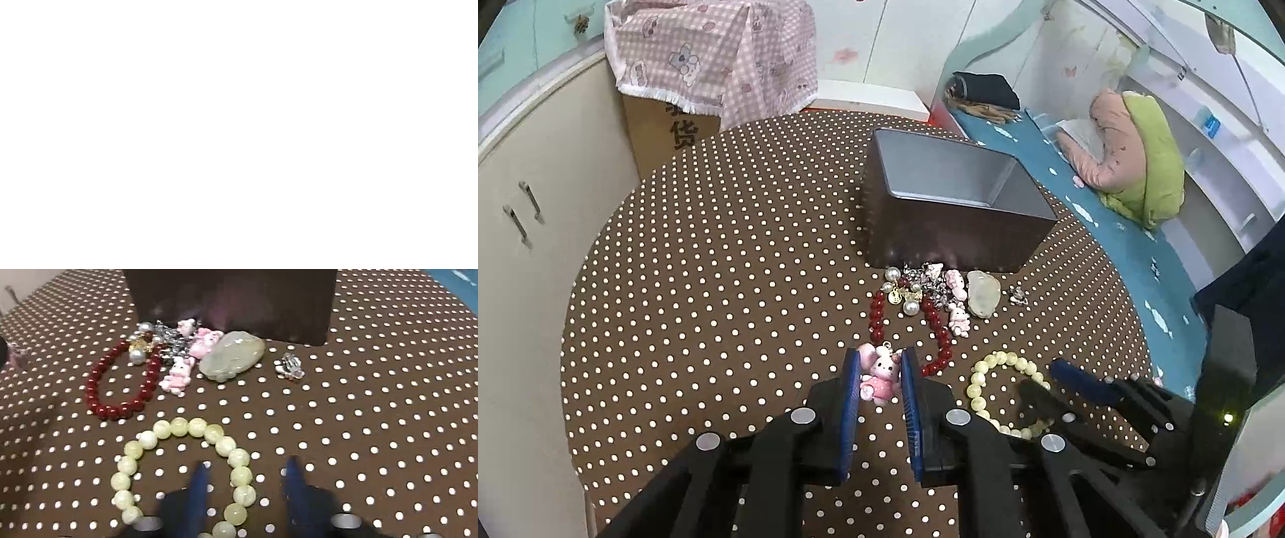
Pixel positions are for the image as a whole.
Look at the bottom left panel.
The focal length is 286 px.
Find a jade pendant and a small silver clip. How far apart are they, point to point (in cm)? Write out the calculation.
Jade pendant: pixel (233, 356), depth ≈ 16.9 cm
Small silver clip: pixel (288, 367), depth ≈ 16.3 cm
Difference across the image ≈ 3.3 cm
Depth difference = 16.9 - 16.3 = 0.6 cm
Straight-line distance = √(difference across the image² + depth difference²) = √(3.3² + 0.6²) = 3.4 cm
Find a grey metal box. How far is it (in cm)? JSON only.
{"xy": [234, 279], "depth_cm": 16.1}
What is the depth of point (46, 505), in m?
0.120
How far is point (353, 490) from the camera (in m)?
0.121
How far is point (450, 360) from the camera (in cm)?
17.3
